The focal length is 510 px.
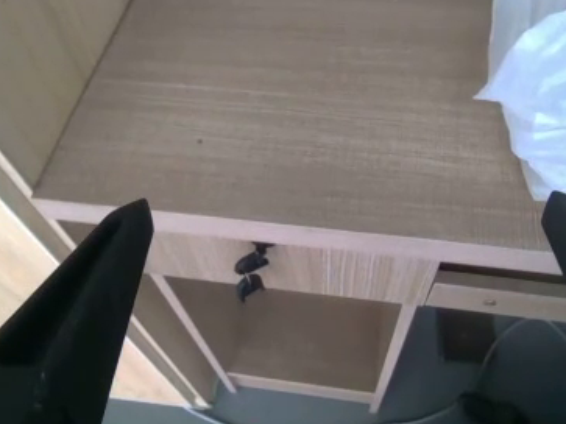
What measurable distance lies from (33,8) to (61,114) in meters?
0.081

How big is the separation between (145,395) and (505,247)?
0.693 metres

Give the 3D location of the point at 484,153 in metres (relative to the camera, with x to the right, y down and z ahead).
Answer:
(0.154, -0.044, 0.386)

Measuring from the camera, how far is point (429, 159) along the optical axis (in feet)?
1.264

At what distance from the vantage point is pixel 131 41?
0.466 metres

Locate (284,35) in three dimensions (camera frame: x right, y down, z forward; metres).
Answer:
(0.002, -0.158, 0.463)

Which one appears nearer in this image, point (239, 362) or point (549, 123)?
point (549, 123)

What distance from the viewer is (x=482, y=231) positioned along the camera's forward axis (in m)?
0.352

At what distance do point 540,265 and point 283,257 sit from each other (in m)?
0.196

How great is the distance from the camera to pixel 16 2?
1.161ft

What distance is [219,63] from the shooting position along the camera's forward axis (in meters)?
0.447

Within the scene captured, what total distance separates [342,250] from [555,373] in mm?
806

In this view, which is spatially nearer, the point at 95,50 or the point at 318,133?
the point at 318,133

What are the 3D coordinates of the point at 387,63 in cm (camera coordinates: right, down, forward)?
(9.0, -12.7, 44.0)

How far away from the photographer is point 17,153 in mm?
372

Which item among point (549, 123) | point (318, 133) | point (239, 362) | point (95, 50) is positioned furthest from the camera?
point (239, 362)

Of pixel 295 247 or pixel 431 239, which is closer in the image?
pixel 431 239

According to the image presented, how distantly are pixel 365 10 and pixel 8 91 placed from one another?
0.309 metres

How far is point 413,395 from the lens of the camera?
95.6cm

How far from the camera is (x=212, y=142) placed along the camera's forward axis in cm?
40.2

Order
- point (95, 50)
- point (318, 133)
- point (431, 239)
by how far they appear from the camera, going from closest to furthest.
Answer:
1. point (431, 239)
2. point (318, 133)
3. point (95, 50)

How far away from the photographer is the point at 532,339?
99.8 cm

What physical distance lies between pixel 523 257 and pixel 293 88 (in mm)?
222
